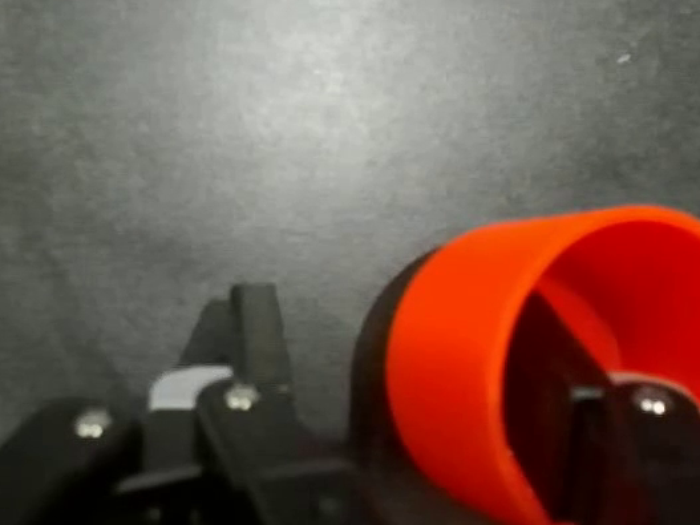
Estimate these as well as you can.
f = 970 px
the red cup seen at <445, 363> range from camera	156 mm.
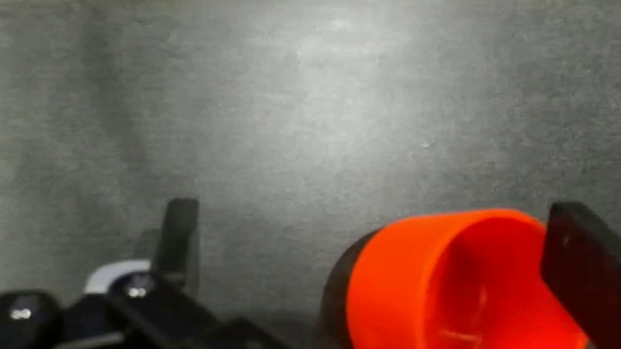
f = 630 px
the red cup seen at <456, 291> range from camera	193 mm.
